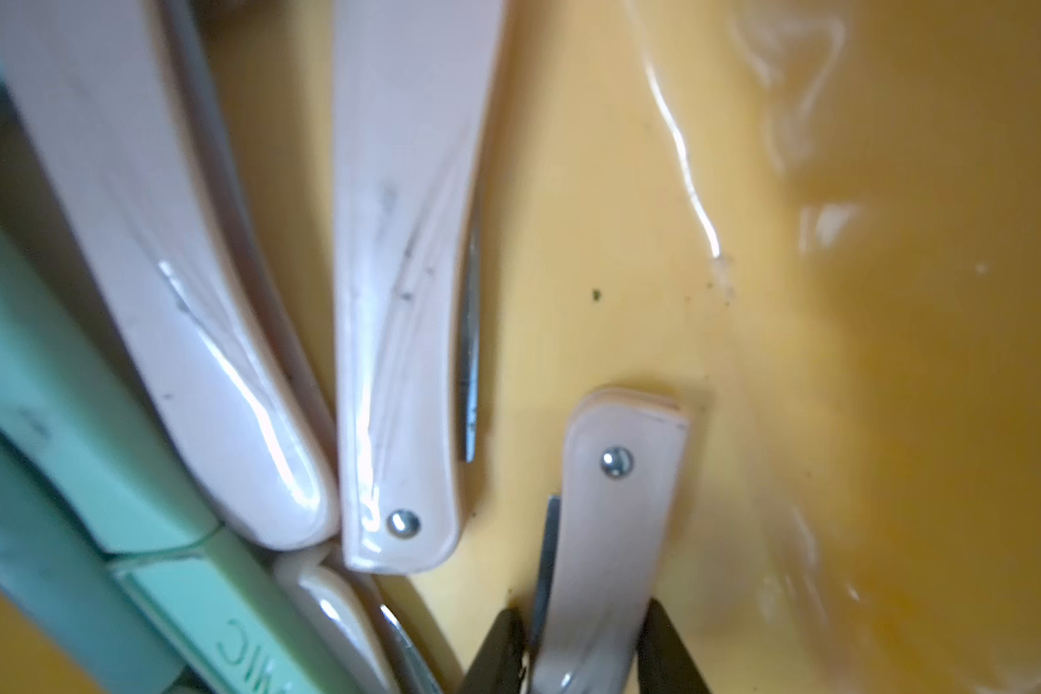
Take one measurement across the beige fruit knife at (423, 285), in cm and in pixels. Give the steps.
Real size ≈ 2.1 cm
Opposite edges: (336, 282), (477, 287)
Apparent size = √((477 − 336)² + (287 − 282)²) = 141 px
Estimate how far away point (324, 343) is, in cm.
7.6
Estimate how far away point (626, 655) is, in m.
0.088
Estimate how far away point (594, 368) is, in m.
0.081
